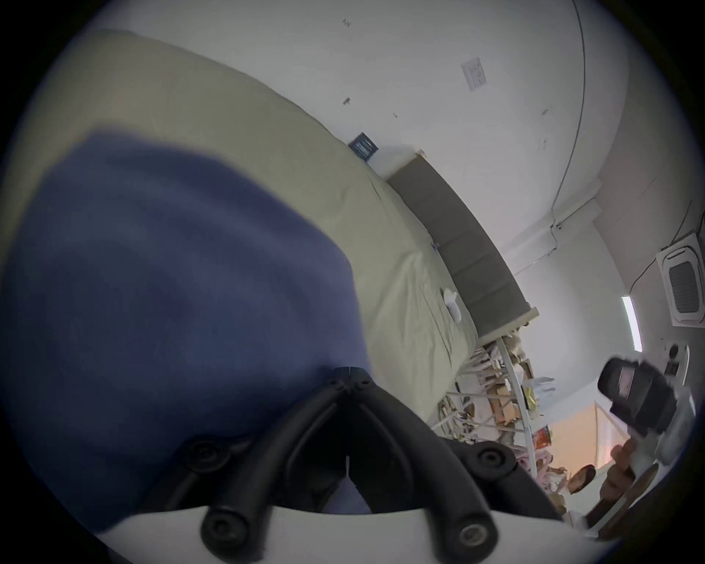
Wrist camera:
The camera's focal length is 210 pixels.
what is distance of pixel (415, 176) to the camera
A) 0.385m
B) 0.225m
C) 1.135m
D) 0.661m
C)

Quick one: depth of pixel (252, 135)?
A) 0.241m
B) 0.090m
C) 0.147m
A)

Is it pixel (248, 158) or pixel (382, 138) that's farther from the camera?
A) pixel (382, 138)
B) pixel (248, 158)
A)

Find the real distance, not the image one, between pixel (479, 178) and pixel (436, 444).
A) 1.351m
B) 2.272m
B)

